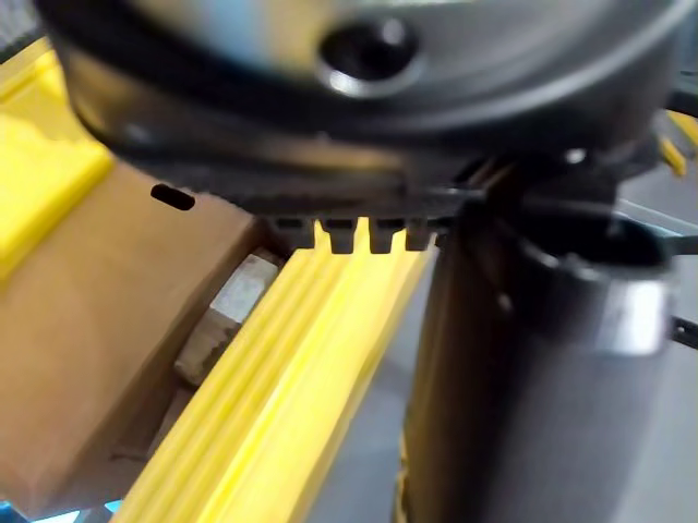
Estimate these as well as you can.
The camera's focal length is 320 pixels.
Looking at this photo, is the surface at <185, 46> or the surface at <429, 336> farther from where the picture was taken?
The surface at <429, 336>

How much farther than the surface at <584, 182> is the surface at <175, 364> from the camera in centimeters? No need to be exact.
35cm

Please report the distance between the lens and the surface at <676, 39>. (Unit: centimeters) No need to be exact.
4cm

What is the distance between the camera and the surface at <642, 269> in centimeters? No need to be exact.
4cm

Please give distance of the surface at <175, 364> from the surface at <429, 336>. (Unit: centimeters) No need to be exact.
42cm

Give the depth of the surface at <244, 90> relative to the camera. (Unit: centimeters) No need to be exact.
4cm

